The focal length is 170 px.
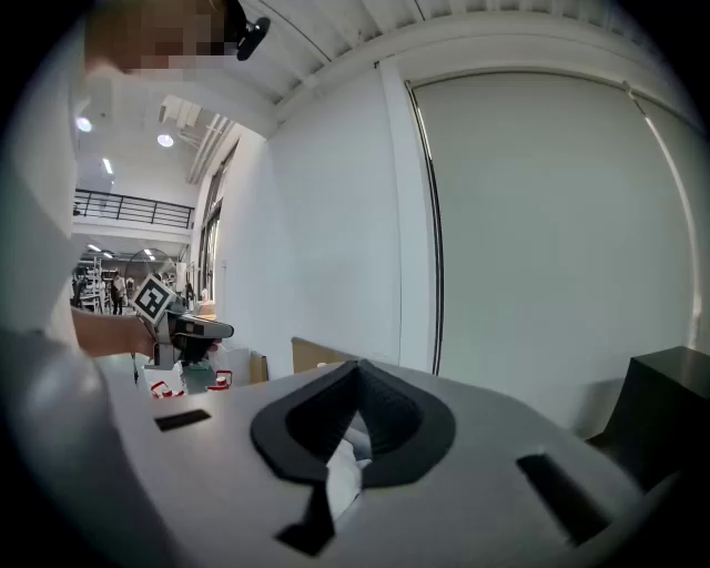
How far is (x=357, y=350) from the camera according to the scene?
0.67 meters

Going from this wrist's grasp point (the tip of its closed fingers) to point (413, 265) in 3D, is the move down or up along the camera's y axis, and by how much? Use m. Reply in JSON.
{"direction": "up", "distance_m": 0.101}

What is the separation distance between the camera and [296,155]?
3.228 ft

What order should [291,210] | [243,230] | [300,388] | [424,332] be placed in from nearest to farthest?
[300,388] < [424,332] < [291,210] < [243,230]

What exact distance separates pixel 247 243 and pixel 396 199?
1.27 m

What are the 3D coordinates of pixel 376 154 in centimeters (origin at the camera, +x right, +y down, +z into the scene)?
(9.2, -57.2, 65.6)

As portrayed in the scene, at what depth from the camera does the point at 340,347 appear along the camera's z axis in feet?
2.35

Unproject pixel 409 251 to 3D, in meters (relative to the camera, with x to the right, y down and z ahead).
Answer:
(0.181, -0.098, 0.547)

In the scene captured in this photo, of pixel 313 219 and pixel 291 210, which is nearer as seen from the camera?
pixel 313 219

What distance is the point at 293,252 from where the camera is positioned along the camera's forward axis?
2.993ft

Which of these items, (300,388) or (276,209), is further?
(276,209)

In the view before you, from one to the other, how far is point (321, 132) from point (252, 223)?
900 mm

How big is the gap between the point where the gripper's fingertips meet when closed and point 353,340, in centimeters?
60.7

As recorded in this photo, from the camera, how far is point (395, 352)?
0.58m

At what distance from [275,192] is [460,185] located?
1.18 metres

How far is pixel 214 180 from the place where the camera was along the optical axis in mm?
3644

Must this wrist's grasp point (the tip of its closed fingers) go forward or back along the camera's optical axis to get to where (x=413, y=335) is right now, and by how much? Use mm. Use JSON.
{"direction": "forward", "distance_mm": 424}

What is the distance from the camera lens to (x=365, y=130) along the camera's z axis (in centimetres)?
69.2

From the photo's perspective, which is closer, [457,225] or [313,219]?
[457,225]

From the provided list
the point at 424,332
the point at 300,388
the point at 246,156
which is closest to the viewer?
the point at 300,388

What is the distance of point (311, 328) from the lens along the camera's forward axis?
81.4 centimetres

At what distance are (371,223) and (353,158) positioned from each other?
388 millimetres

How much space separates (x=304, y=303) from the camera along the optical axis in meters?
0.85

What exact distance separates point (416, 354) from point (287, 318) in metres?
0.72

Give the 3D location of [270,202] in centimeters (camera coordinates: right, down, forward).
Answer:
(-64.9, -58.4, 111.2)

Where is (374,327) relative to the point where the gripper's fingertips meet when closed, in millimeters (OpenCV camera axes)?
(77, 133, 526)

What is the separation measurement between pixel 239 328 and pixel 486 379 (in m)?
1.83
